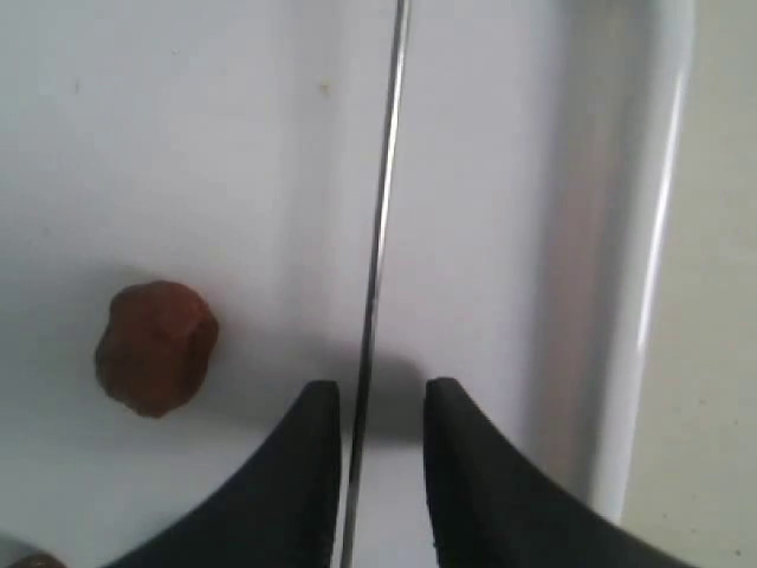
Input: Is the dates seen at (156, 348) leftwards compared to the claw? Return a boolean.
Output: True
